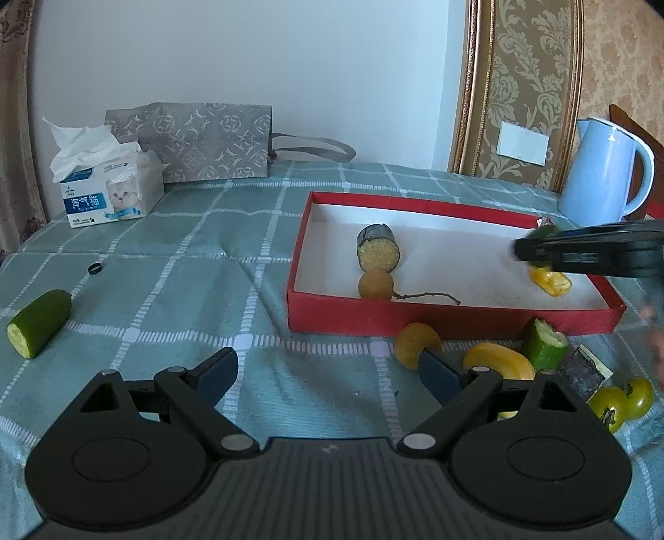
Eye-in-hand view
(1) Compute the depth of the checked tablecloth at <174, 266> in camera coordinates. Answer in a sentence.
Solution: Measured from the camera, the checked tablecloth at <174, 266> is 26.2 cm away.
(2) Compute the depth of the brown round fruit at <376, 284> in camera coordinates. Answer in a sentence.
Solution: Measured from the camera, the brown round fruit at <376, 284> is 22.3 cm away.
(3) Compute the depth of the spot at <452, 48> in camera coordinates. Answer in a sentence.
Solution: Measured from the camera, the spot at <452, 48> is 56.7 cm away.
(4) Compute the depth of the spot at <203, 79> in camera coordinates. Answer in a sentence.
Solution: Measured from the camera, the spot at <203, 79> is 61.0 cm away.
